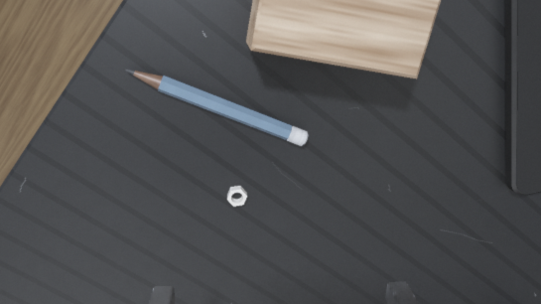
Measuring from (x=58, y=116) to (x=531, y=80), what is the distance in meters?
0.244

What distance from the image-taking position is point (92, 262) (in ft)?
0.787

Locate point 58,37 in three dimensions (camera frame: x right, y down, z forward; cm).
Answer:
(-44.7, -24.1, 85.8)

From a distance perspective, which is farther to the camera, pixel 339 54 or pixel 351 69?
pixel 351 69

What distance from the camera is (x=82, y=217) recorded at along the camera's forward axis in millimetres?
229

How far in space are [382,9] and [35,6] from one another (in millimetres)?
879

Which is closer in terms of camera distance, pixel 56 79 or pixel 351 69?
pixel 351 69

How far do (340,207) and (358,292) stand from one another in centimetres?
6.4

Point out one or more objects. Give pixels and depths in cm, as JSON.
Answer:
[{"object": "block", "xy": [343, 19], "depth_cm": 16.9}, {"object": "nut", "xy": [236, 201], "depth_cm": 23.3}, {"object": "pencil", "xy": [222, 107], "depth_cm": 20.8}]

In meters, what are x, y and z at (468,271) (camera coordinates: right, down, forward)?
(0.126, 0.076, 0.272)

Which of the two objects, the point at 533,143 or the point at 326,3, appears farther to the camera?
the point at 533,143

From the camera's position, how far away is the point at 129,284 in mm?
248

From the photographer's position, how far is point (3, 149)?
3.040 ft

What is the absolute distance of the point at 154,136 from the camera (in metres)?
0.217

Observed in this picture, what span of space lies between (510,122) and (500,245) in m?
0.084

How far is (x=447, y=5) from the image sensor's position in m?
0.211

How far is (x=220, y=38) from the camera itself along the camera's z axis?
204 mm

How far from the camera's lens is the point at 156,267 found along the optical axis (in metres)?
0.246
